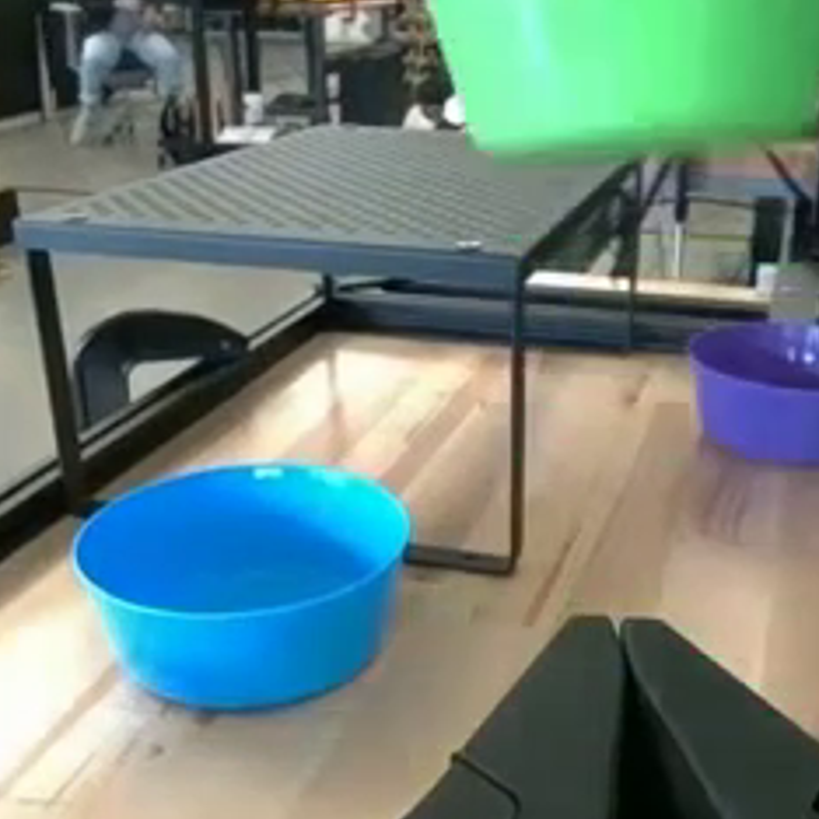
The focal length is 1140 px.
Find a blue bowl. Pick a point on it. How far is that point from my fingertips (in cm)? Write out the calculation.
Where the fingertips would meet: at (635, 681), depth ≈ 11.0 cm
Blue bowl: at (236, 561), depth ≈ 46.0 cm
Forward = object depth − fingertip depth = 46.0 − 11.0 = 35.0 cm
Right of the fingertips ≈ -12.9 cm
Down from the fingertips ≈ 1.3 cm
Total distance = √(forward² + right² + down²) = √(35.0² + (-12.9)² + 1.3²) = 37.3 cm
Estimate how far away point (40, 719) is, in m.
0.379
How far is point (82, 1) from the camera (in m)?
3.988
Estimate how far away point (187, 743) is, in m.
0.369
